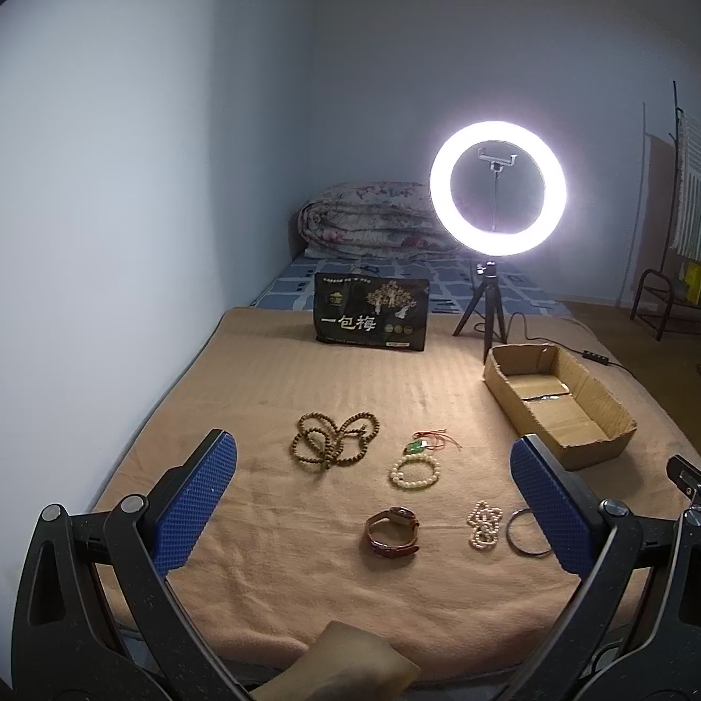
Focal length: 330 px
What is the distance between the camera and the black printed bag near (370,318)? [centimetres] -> Around 66.9 cm.
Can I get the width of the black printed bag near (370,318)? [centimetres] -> Around 14.6 cm.
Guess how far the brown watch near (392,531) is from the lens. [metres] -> Around 0.322 m.
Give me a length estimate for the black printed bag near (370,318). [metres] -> Around 0.234 m.
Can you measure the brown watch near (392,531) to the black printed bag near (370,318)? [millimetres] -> Around 431 mm.
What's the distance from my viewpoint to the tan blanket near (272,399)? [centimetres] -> Around 52.0 cm.
